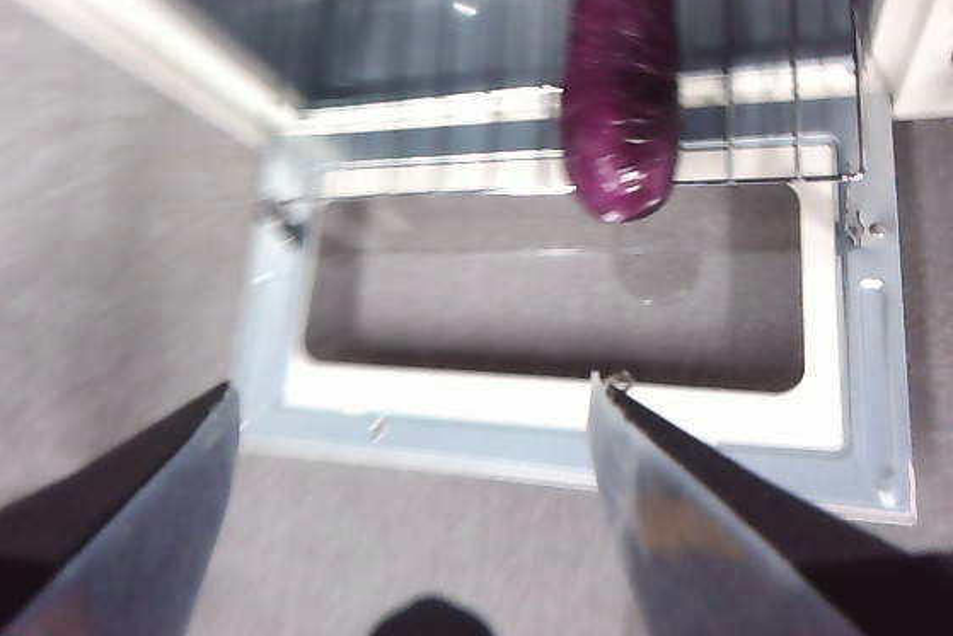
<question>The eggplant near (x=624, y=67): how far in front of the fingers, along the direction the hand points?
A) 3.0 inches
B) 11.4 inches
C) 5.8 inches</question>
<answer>C</answer>
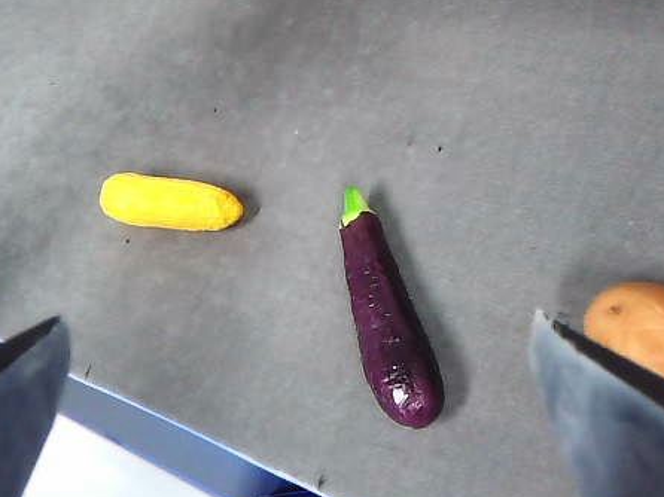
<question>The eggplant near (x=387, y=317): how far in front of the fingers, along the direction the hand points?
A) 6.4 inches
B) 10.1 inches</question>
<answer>B</answer>
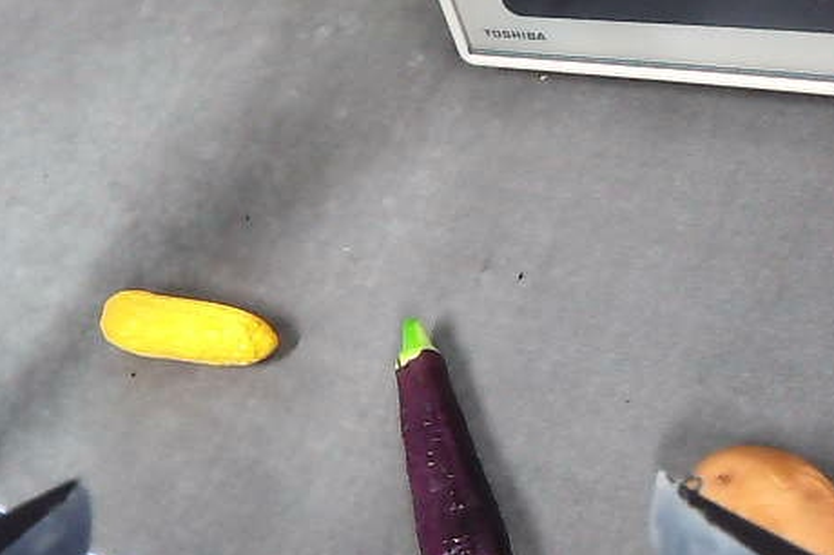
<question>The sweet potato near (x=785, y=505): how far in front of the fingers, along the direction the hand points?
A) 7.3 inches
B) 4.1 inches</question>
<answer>A</answer>
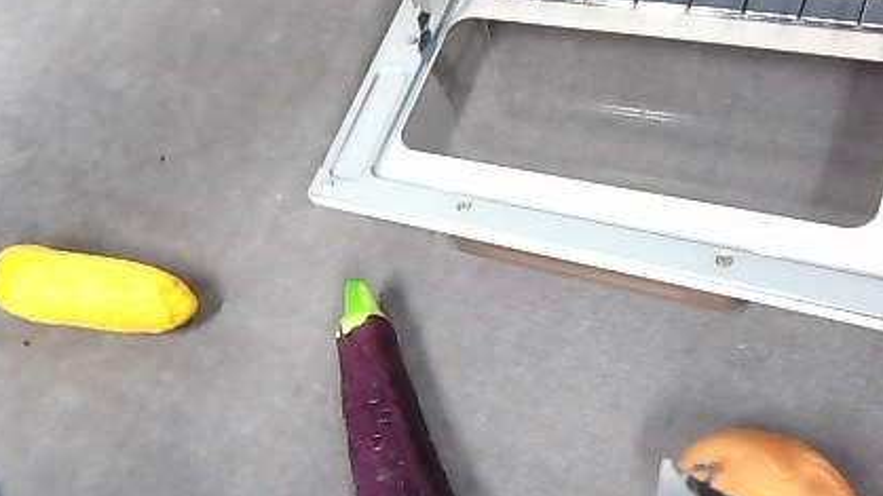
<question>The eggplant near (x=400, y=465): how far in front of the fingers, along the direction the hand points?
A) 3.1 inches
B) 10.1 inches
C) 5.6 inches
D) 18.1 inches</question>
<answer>B</answer>
